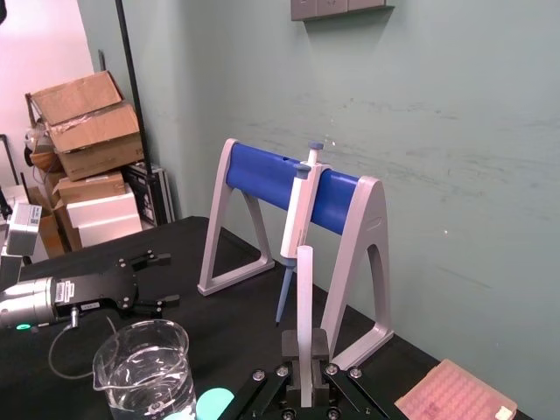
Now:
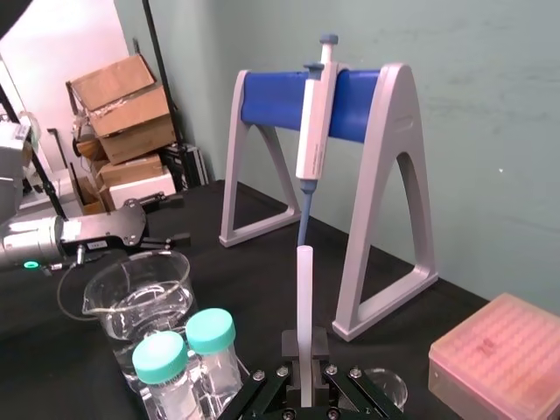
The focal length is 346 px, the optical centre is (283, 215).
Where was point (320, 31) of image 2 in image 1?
[295, 86]
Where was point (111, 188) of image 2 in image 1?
[68, 205]
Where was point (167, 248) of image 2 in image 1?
[159, 310]
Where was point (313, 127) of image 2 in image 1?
[299, 216]
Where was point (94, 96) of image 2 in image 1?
[56, 111]
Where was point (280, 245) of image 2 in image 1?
[257, 295]
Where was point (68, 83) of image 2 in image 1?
[28, 95]
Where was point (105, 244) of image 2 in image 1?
[97, 305]
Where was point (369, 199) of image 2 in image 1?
[344, 283]
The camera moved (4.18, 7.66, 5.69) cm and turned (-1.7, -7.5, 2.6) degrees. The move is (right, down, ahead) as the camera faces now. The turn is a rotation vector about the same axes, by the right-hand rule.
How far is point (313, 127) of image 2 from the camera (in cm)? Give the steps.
In image 1: (299, 216)
Lens distortion: small
With the camera's turn undone = (299, 216) rotated by (1.7, 7.5, -2.6) degrees = (345, 204)
Parallax in y = 204 - 127 = 77 px
Pixels from centre = 204 - 215 = -11 px
Depth = (focal length × move down - pixels from centre × move ahead) / parallax = (346 × 7.66 - (-11) × 5.69) / 77 = (2650.36 - (-62.59)) / 77 = 2712.95 / 77 = 35.2 cm
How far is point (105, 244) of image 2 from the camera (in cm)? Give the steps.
In image 1: (97, 305)
Lens distortion: small
With the camera's turn undone = (97, 305) rotated by (1.7, 7.5, -2.6) degrees = (157, 296)
Parallax in x = 157 - 105 = 52 px
Pixels from centre = 157 - 283 = -126 px
Depth = (focal length × move right - pixels from centre × move ahead) / parallax = (346 × 4.18 - (-126) × 5.69) / 52 = (1446.28 - (-716.94)) / 52 = 2163.22 / 52 = 41.6 cm
